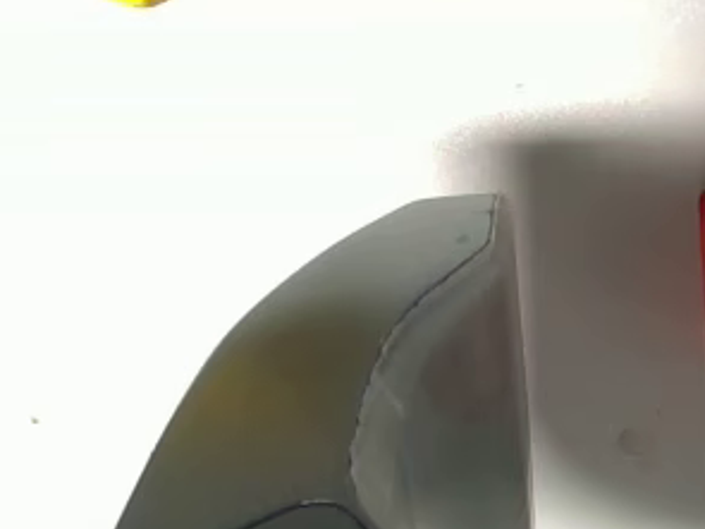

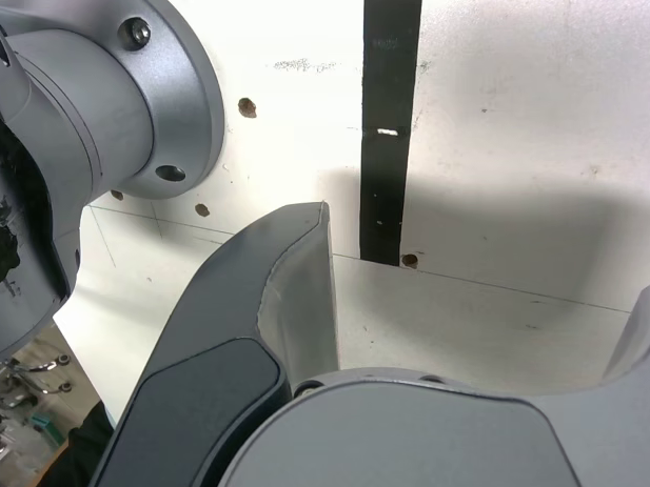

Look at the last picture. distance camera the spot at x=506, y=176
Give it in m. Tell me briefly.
Maybe 0.161 metres.
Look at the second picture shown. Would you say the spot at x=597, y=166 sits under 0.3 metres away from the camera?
Yes
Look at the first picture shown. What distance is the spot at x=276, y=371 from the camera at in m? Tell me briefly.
0.092 metres or so.
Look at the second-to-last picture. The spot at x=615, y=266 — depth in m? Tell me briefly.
Estimated at 0.166 metres.
